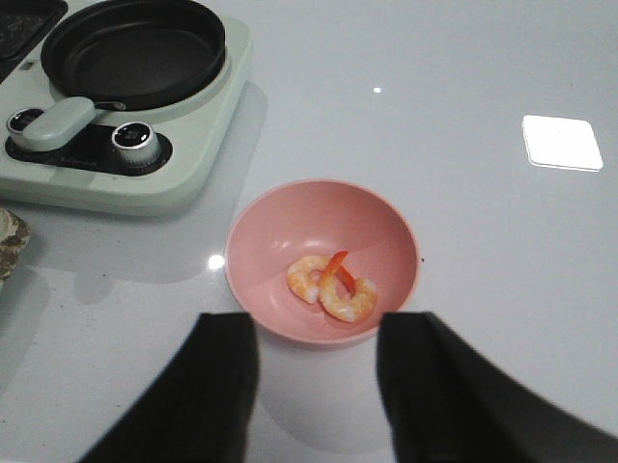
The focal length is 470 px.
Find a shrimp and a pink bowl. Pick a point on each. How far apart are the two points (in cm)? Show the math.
Shrimp: at (354, 309), depth ~ 34.4 cm
Pink bowl: at (303, 217), depth ~ 37.2 cm
Difference across the image ~ 7.7 cm
Depth difference = 37.2 - 34.4 = 2.8 cm
Distance = sqrt(difference across the image**2 + depth difference**2) = sqrt(7.7**2 + 2.8**2) = 8.2 cm
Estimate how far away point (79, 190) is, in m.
0.361
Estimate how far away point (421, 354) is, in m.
0.096
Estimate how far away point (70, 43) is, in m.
0.461
